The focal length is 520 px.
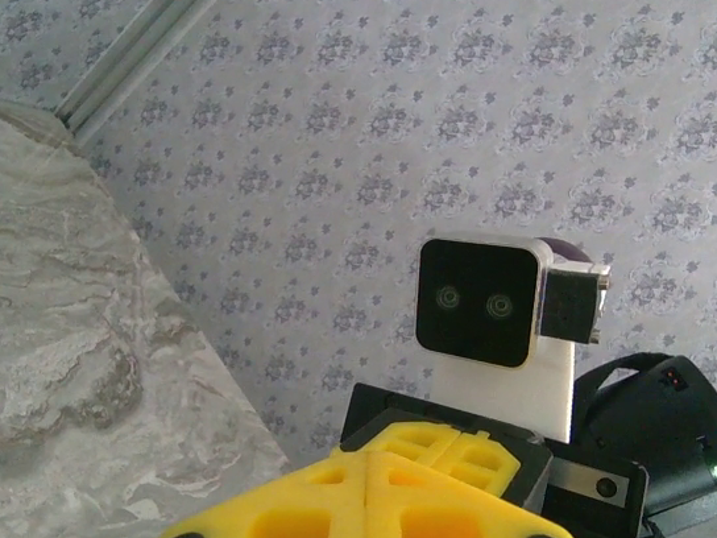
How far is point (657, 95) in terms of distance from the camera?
0.57 meters

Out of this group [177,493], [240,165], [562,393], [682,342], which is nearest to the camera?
[562,393]

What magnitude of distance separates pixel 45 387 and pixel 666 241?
2.163ft

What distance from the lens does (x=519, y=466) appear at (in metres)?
0.14

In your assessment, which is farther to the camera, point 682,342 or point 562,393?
point 682,342

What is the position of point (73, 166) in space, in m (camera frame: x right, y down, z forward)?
(-0.379, -0.136, 0.686)

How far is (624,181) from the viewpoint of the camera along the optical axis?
1.935ft

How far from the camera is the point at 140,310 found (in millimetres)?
624

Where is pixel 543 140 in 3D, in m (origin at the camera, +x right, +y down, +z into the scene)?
(0.217, -0.150, 0.610)

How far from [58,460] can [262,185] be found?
41.9 centimetres

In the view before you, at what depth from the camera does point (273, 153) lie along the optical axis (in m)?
0.71

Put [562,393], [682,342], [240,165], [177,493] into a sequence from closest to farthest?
[562,393], [177,493], [682,342], [240,165]

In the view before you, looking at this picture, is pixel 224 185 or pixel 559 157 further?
pixel 224 185

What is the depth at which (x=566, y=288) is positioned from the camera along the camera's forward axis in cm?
16.9

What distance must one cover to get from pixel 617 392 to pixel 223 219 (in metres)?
0.61

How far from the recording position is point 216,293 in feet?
2.48

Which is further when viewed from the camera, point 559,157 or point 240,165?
point 240,165

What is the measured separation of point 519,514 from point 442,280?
0.12 m

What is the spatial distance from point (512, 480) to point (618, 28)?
603mm

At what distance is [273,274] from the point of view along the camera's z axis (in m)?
0.73

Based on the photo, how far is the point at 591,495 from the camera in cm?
16.1

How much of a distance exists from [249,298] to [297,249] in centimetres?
10.3

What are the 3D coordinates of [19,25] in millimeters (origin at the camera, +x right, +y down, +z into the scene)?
(-397, -284, 606)
